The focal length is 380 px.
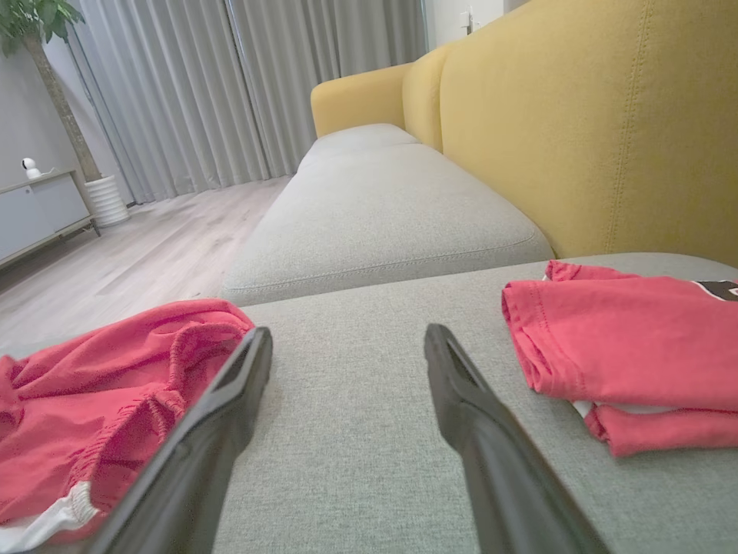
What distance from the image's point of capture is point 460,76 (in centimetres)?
112.9

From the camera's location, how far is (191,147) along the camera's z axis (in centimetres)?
353.1

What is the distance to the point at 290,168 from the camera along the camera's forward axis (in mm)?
3650

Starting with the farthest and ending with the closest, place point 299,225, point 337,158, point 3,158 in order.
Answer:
point 3,158, point 337,158, point 299,225

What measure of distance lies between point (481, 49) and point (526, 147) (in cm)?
39.8

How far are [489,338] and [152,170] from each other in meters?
4.101

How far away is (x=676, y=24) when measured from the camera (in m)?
0.421

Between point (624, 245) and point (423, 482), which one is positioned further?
point (624, 245)

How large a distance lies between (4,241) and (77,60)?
2142 millimetres

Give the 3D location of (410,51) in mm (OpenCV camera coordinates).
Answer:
(338, -1879, 3330)

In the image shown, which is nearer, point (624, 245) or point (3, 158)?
point (624, 245)

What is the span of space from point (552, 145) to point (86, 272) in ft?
7.395

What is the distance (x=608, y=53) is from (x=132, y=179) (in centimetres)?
412.8

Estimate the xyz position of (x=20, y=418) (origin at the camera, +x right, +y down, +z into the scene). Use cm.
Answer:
(-25.8, 10.3, 24.9)

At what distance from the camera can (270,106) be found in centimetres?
343.0

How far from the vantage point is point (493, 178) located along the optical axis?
92.5 centimetres

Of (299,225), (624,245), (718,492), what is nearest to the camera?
(718,492)

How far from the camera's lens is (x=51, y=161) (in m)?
2.694

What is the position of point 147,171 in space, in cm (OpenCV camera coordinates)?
(-214.6, -102.7, 359.0)

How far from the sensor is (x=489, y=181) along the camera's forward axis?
3.121 ft

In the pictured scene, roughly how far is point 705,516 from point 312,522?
0.182 metres

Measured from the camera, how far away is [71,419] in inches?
9.40
